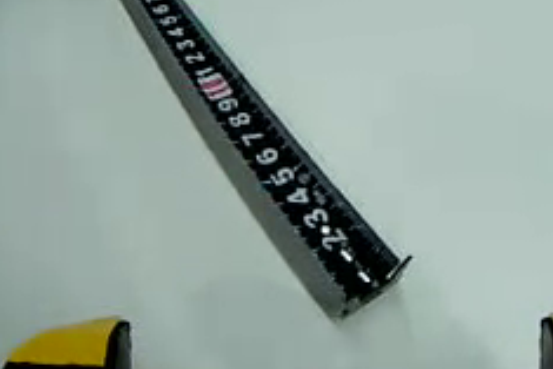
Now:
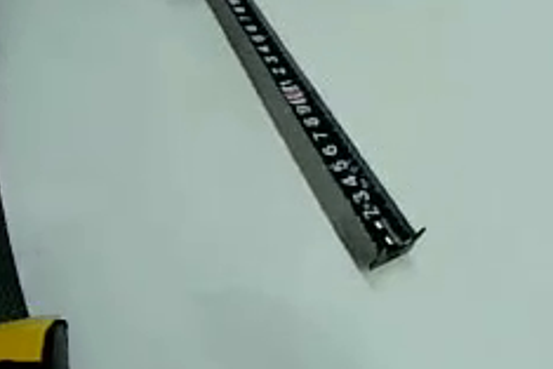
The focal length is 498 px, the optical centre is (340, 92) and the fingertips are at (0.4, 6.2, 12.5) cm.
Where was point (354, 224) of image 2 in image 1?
[310, 261]
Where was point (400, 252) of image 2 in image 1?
[380, 291]
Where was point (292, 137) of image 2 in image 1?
[216, 142]
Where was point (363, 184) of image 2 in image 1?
[318, 199]
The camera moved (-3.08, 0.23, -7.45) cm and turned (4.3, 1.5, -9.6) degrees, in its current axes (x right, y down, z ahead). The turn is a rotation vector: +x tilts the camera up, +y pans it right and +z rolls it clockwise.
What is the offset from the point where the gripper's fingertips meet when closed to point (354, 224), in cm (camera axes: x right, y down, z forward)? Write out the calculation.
In image 1: (310, 261)
Lens distortion: small
Corrected for the turn = (310, 261) rotated by (-4.3, -1.5, 9.6) degrees = (264, 295)
Shift in x = 264 - 354 = -90 px
Pixels from centre = 264 - 340 = -76 px
Depth = (focal length * move right - pixels from centre * move ahead) / shift = (498 * (-3.08) - (-76) * (-7.45)) / (-90) = (-1533.84 - 566.2) / (-90) = -2100.04 / (-90) = 23.3 cm
Right of the camera = (x - centre x) * depth / focal length = (354 - 340) * 23.3 / 498 = 0.7 cm
Down from the camera = (y - centre y) * depth / focal length = (224 - 92) * 23.3 / 498 = 6.2 cm
Offset = (right, down, depth) - fingertips = (0.7, 6.2, 23.3) - (0.4, 6.2, 12.5) = (0.3, 0.0, 10.8) cm
Between the fingers? no
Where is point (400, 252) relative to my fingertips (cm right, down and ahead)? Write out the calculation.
In image 1: (380, 291)
Lens distortion: large, but it has little effect on this depth
Corrected for the turn = (380, 291) rotated by (-4.3, -1.5, 9.6) degrees = (330, 338)
Shift in y = 338 - 252 = 86 px
Pixels from centre = 338 - 92 = 246 px
Depth = (focal length * move down - pixels from centre * move ahead) / shift = (498 * 0.23 - 246 * (-7.45)) / 86 = (114.54 - (-1832.7)) / 86 = 1947.24 / 86 = 22.6 cm
Right of the camera: about 2.9 cm
Down from the camera: about 7.6 cm
Offset = (right, down, depth) - fingertips = (2.9, 7.6, 22.6) - (0.4, 6.2, 12.5) = (2.5, 1.4, 10.1) cm
Between the fingers? no
